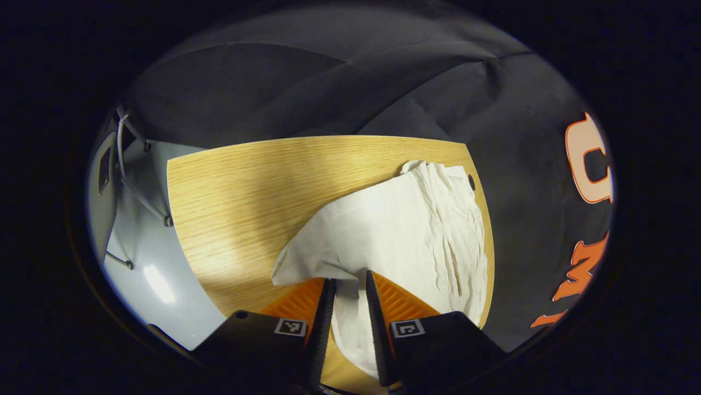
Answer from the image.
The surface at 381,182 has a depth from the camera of 19.5 cm.
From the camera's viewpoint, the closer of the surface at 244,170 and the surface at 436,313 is the surface at 436,313.
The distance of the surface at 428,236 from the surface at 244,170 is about 24.5 cm.
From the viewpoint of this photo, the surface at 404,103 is 48.4 cm away.
